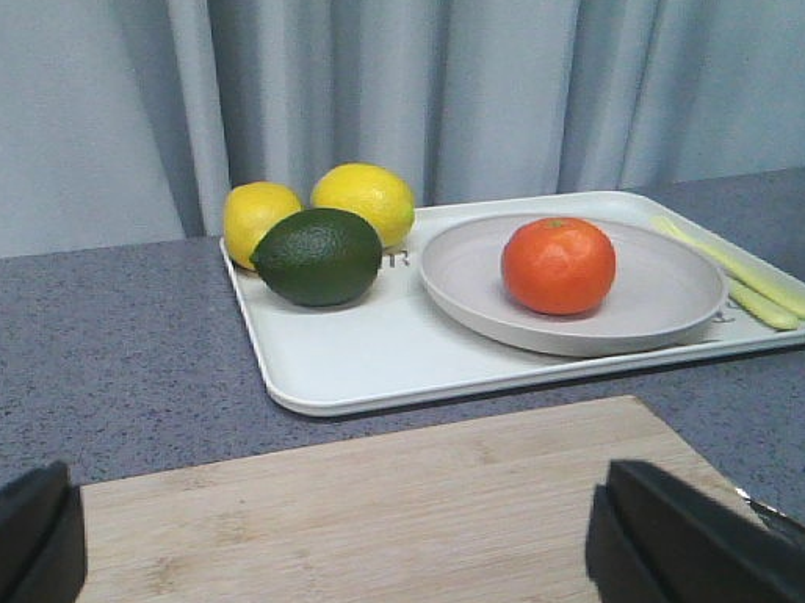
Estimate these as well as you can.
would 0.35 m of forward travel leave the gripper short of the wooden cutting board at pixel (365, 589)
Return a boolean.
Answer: false
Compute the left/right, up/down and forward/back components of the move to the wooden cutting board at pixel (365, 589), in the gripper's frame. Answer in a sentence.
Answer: Using the gripper's own axes, the move from the fingertips to the wooden cutting board at pixel (365, 589) is 0.5 in to the right, 4.7 in down and 5.6 in forward.
